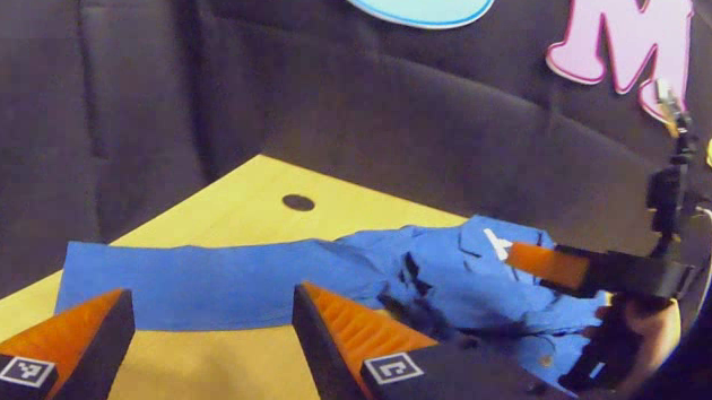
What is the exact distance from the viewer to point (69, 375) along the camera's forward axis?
0.066 m

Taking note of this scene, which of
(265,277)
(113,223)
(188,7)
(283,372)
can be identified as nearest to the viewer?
(283,372)

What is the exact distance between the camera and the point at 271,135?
0.670 m

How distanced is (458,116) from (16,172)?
2.679 feet

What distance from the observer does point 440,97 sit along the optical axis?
0.578 meters

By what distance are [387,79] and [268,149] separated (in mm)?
281

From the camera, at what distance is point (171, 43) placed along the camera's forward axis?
57.5cm

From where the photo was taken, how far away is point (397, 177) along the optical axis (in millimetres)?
674

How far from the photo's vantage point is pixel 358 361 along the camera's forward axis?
0.350 feet

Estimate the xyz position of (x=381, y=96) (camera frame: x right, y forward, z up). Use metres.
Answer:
(0.051, 0.593, 0.192)

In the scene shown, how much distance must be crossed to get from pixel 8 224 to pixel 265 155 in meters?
0.561

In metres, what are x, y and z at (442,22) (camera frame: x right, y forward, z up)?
(0.164, 0.506, 0.298)

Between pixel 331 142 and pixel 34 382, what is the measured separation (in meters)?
0.631

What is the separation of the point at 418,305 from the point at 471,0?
490mm

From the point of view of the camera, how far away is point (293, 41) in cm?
55.8

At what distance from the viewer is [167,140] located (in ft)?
2.244

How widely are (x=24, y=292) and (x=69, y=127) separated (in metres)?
0.455

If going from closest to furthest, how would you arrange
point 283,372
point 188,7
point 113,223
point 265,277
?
point 283,372 < point 265,277 < point 188,7 < point 113,223

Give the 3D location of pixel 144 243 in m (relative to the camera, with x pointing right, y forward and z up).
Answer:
(-0.261, 0.398, -0.071)

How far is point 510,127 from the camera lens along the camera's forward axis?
0.579 metres

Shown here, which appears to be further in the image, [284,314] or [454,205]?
[454,205]

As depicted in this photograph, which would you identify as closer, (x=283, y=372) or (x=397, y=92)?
(x=283, y=372)
